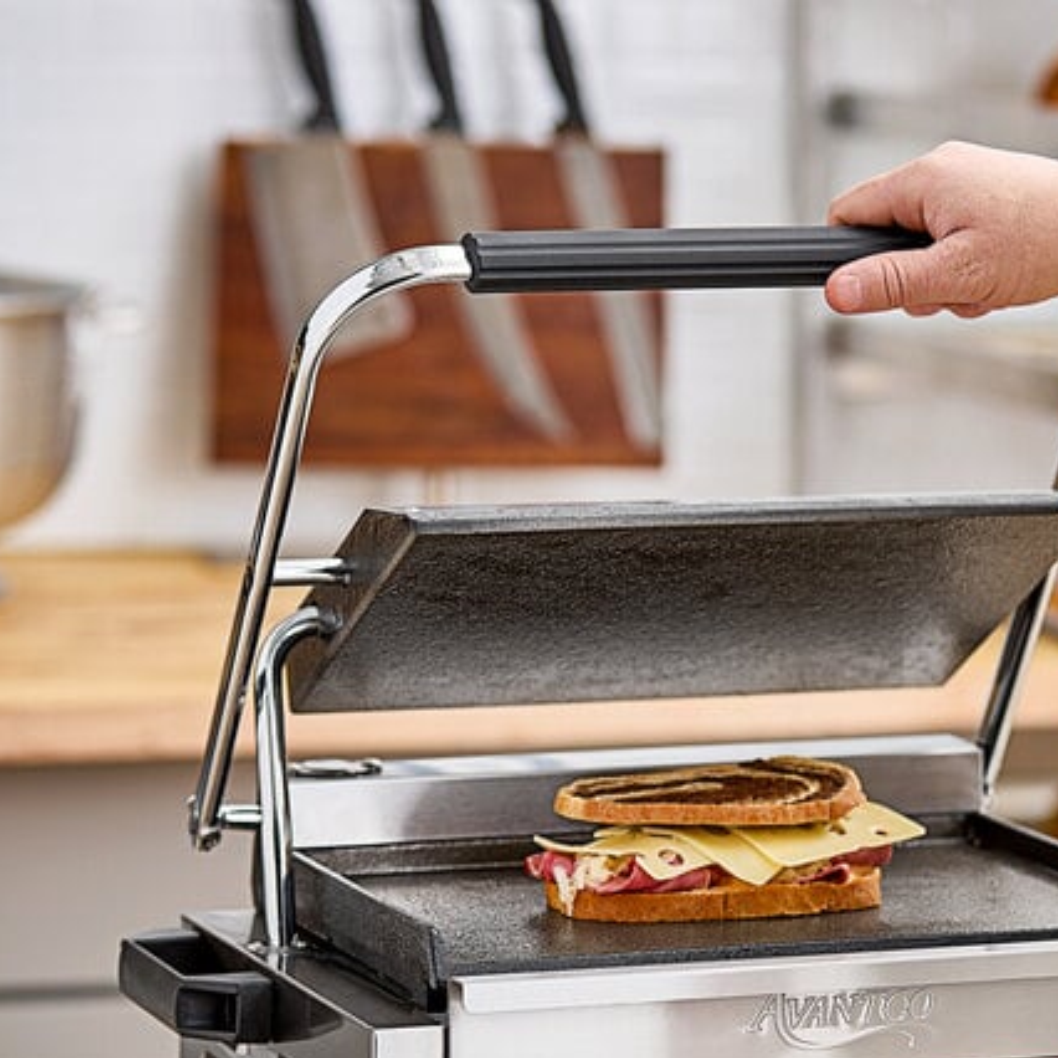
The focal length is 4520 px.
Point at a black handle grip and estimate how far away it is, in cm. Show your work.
Position in the image: (669, 259)
Opposite edges: (470, 264), (927, 239)
Size in the image = √((927 − 470)² + (264 − 239)²) = 458 px
Real size ≈ 16.7 cm
Depth = focal length × real size ÷ size in the image = 4520 × 16.7 ÷ 458 = 164.8 cm
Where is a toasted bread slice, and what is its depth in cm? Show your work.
Position in the image: (723, 900)
Opposite edges: (552, 907), (882, 892)
Size in the image = √((882 − 552)² + (907 − 892)²) = 330 px
Real size ≈ 12.4 cm
Depth = focal length × real size ÷ size in the image = 4520 × 12.4 ÷ 330 = 169.8 cm
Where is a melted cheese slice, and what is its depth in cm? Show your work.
Position in the image: (746, 843)
Opposite edges: (547, 848), (920, 833)
Size in the image = √((920 − 547)² + (848 − 833)²) = 373 px
Real size ≈ 14.1 cm
Depth = focal length × real size ÷ size in the image = 4520 × 14.1 ÷ 373 = 170.9 cm
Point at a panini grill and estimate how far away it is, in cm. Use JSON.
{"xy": [676, 1034], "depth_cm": 161.7}
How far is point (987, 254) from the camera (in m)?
1.737
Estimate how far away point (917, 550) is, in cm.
175.0
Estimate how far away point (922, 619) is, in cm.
182.6
